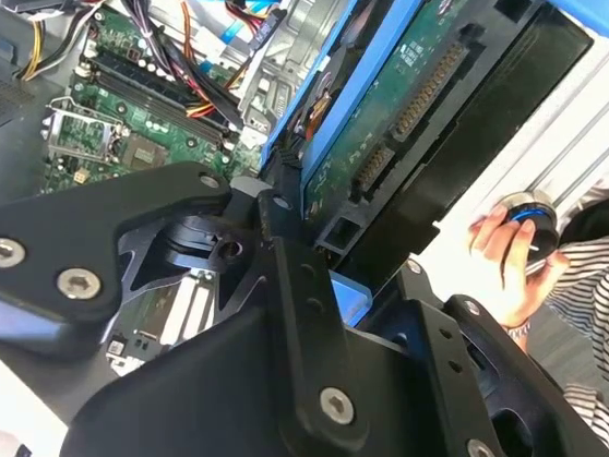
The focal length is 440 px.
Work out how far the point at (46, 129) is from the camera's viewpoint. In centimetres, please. About 40.7 centimetres.
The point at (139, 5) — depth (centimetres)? About 31.1 centimetres.
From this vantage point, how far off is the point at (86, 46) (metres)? Depth: 0.387 metres.
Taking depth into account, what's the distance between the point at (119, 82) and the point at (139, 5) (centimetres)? Straight line: 9.8 centimetres.
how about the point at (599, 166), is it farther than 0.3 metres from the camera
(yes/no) Yes
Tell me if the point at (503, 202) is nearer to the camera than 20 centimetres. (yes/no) No
